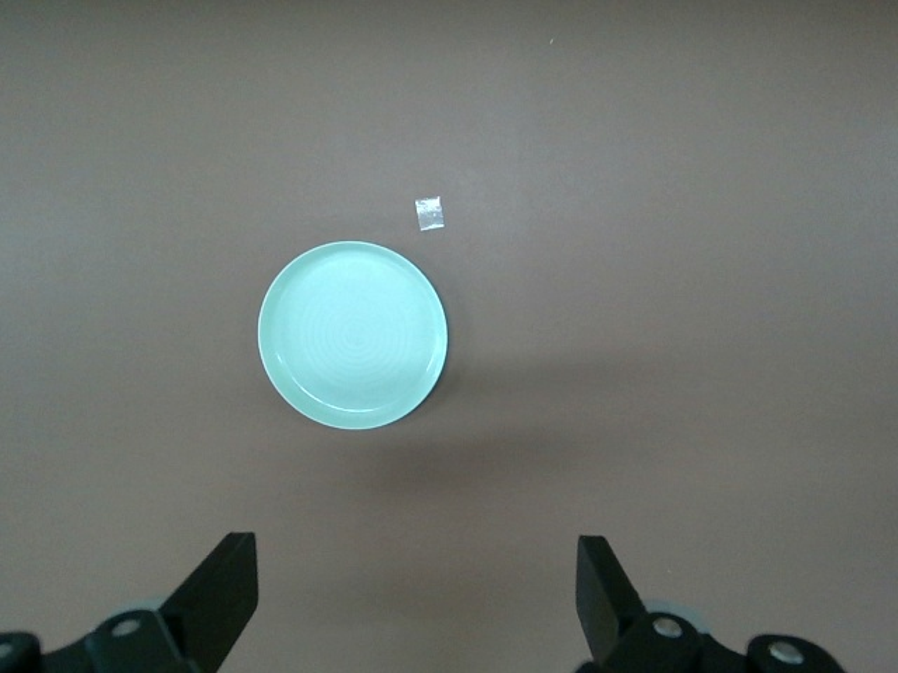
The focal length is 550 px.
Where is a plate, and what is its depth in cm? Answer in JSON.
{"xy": [354, 335], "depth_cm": 53.9}
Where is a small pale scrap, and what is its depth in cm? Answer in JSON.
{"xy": [428, 209], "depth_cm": 52.6}
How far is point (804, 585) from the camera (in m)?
0.57
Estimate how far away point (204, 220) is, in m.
0.53
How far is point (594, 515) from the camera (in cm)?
56.3
